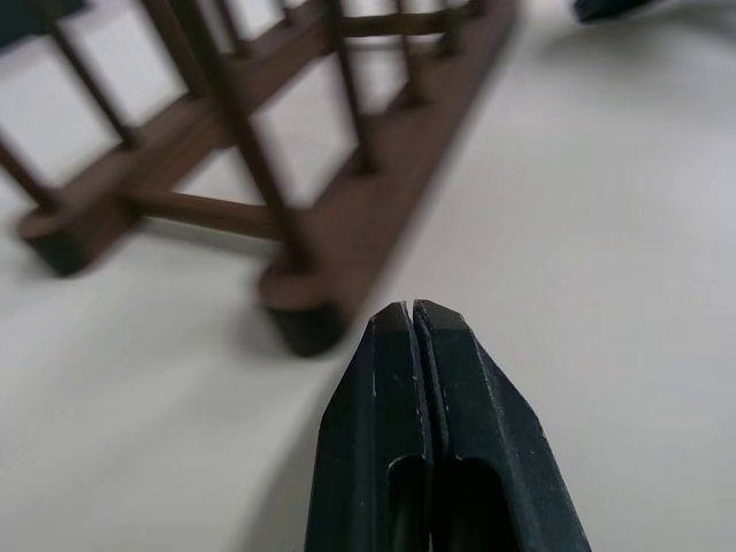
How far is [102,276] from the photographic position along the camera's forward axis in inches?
6.15

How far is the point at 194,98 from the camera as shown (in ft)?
0.659

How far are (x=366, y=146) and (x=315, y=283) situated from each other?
0.152 feet

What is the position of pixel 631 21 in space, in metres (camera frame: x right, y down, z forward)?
(0.123, -0.119, 0.209)

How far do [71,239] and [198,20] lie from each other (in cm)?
11.2

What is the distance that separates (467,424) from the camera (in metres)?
0.062

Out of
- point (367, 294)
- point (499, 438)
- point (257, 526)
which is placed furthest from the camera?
point (367, 294)

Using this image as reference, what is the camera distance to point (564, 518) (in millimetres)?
55

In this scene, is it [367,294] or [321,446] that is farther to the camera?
[367,294]

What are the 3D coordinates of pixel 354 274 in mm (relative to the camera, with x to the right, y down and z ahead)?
(-3, -1, 113)

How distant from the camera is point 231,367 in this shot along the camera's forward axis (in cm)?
11.8

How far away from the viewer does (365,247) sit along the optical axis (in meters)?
0.118

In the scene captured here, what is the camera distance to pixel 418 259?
13.4 centimetres

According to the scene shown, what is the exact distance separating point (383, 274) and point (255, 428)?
5.2 centimetres

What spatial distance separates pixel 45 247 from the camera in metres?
0.154

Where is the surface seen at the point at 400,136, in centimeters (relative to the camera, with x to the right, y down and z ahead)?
(1.1, -4.6, 14.9)

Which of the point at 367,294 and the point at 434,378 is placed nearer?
the point at 434,378

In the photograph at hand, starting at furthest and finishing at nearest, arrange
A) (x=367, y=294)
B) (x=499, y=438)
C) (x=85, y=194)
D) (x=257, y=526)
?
(x=85, y=194), (x=367, y=294), (x=257, y=526), (x=499, y=438)

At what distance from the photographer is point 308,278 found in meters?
0.112

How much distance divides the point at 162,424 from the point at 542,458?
88mm

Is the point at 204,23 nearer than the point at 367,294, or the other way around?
the point at 204,23

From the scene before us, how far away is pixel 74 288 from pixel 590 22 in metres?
0.250

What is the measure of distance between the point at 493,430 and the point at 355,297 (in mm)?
58
